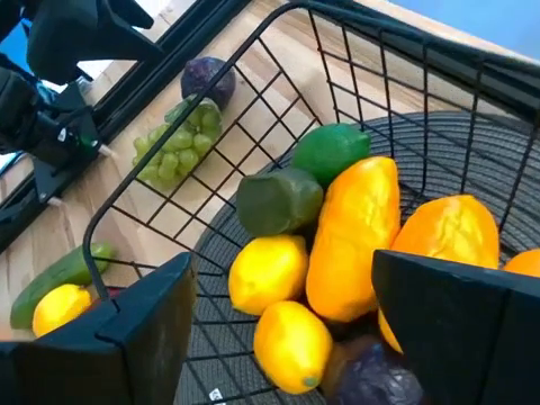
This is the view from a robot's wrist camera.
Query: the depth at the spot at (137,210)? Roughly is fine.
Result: Estimated at 0.42 metres.
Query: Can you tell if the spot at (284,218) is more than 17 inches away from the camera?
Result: No.
